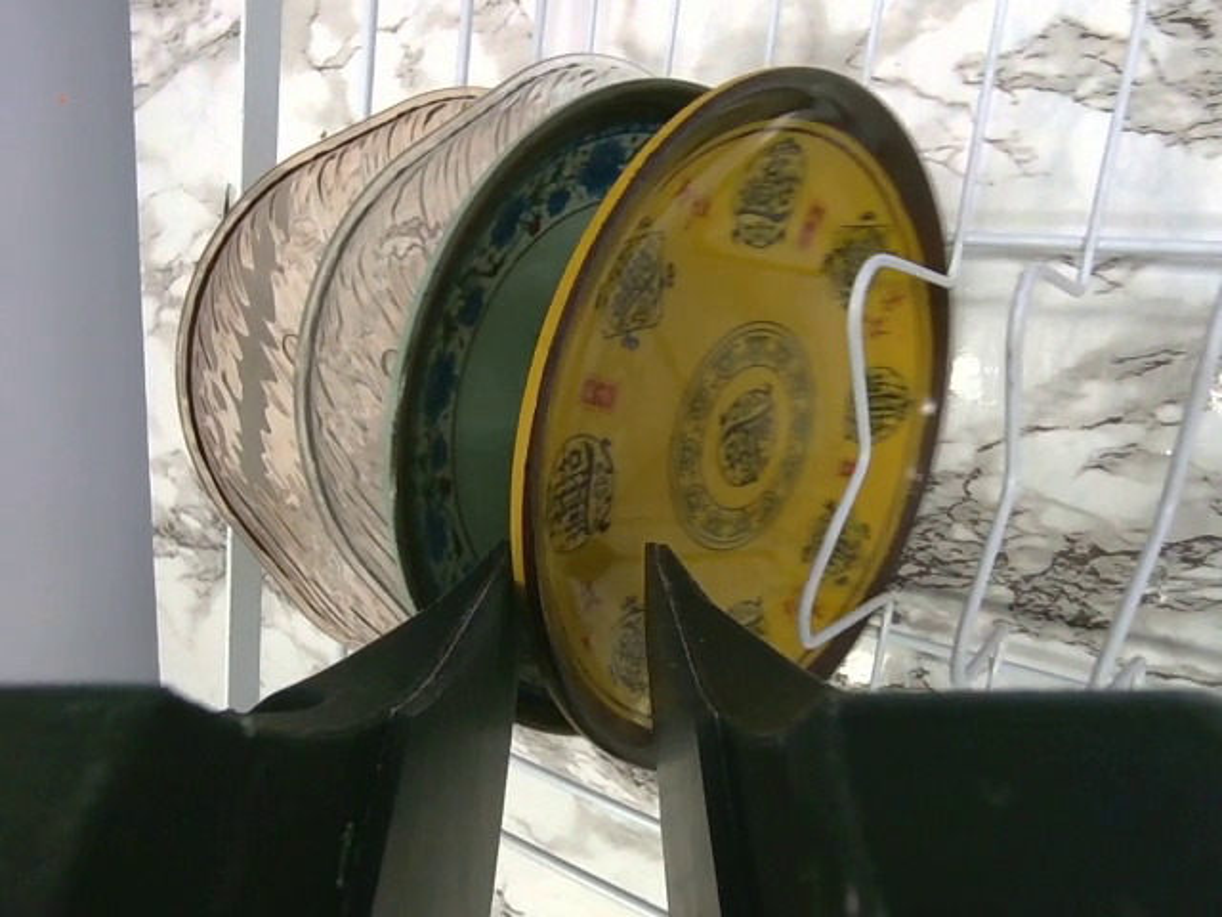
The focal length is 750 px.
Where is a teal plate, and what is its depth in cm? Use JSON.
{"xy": [503, 258], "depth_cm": 14.7}
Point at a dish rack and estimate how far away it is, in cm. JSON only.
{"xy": [974, 660], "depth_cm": 22.4}
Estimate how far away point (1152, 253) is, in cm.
19.3
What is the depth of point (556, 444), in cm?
12.9
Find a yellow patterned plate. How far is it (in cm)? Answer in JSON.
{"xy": [684, 425], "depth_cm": 16.0}
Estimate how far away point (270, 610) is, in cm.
37.7
